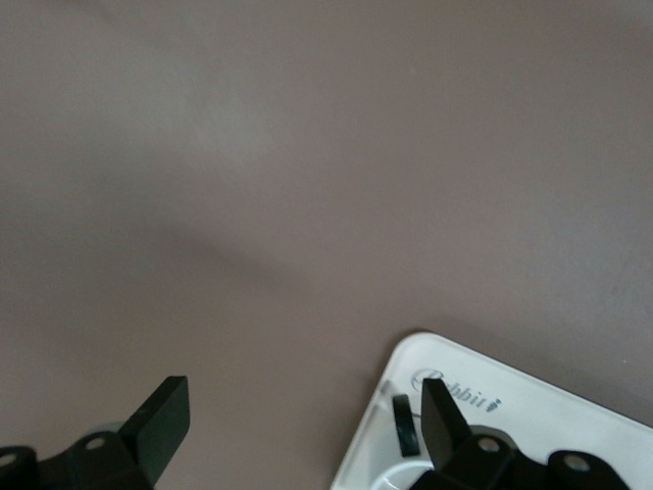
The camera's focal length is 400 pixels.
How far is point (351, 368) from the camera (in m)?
0.401
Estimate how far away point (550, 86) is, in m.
0.364
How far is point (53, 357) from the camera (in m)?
0.436
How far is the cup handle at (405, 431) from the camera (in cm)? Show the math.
True size ≈ 5.2 cm
Opposite edges: (398, 395), (411, 457)
Apparent size = √((411 − 398)² + (457 − 395)²) = 63 px
Distance = focal length × true size / apparent size = 400 × 5.2 / 63 = 33.0 cm
